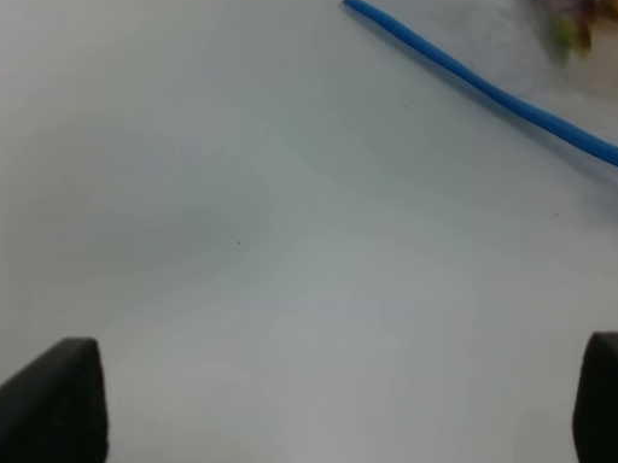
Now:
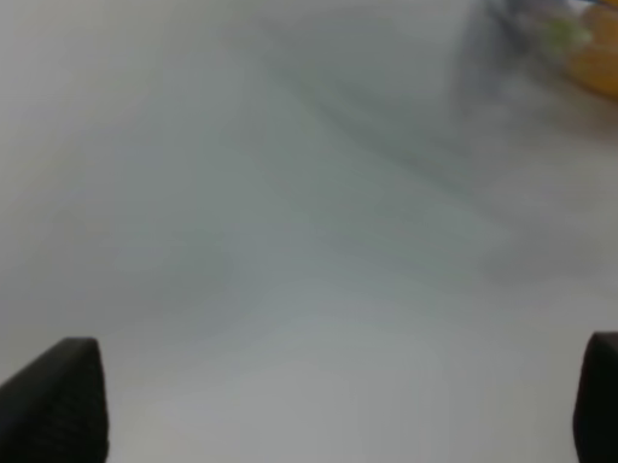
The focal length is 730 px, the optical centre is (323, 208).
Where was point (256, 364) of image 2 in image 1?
[282, 272]
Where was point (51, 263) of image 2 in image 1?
[86, 150]
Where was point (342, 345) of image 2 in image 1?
[369, 264]
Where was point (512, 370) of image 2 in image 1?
[539, 310]
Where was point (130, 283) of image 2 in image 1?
[163, 179]
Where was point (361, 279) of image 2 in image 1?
[395, 204]
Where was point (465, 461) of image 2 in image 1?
[482, 389]
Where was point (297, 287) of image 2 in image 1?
[330, 204]
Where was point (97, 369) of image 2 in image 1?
on the gripper
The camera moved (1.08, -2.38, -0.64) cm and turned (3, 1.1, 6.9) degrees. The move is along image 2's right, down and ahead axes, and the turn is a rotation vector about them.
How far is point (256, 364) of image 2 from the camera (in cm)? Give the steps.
Match in image 1: (282, 272)
Lens distortion: small
Corrected for the turn = (282, 272) rotated by (-3, -1.1, -6.9) degrees = (278, 316)
Shift in y = 316 − 364 = -48 px
Pixels from centre = 316 − 208 = 108 px
Depth = (focal length × move down − pixels from centre × move ahead) / shift = (730 × (-2.38) − 108 × (-0.64)) / (-48) = (-1737.4 − (-69.12)) / (-48) = -1668.28 / (-48) = 34.8 cm
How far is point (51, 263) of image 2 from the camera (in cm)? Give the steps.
Match in image 1: (86, 150)
Lens distortion: small
Corrected for the turn = (86, 150) rotated by (-3, -1.1, -6.9) degrees = (68, 218)
Shift in y = 218 − 263 = -45 px
Pixels from centre = 218 − 208 = 10 px
Depth = (focal length × move down − pixels from centre × move ahead) / shift = (730 × (-2.38) − 10 × (-0.64)) / (-45) = (-1737.4 − (-6.4)) / (-45) = -1731 / (-45) = 38.5 cm
